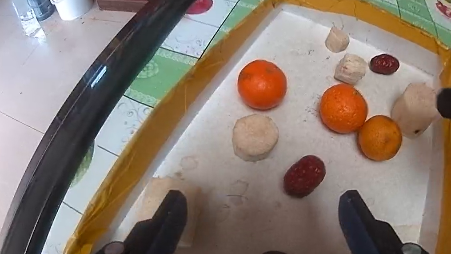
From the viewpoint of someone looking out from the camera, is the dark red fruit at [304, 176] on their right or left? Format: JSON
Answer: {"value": "right"}
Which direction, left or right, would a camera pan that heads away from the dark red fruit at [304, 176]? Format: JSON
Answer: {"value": "left"}
